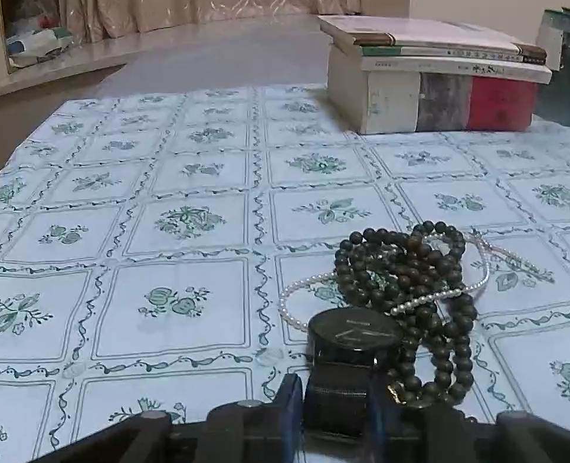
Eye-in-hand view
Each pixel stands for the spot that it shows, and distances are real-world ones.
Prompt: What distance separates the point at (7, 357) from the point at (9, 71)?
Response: About 163.7 centimetres.

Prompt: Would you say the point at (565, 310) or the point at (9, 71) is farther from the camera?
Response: The point at (9, 71).

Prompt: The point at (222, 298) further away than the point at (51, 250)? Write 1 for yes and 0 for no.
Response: 0

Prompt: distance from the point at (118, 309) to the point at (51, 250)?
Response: About 9.4 centimetres.

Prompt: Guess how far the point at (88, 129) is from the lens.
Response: About 48.8 centimetres.

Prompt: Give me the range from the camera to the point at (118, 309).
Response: About 22.6 centimetres.

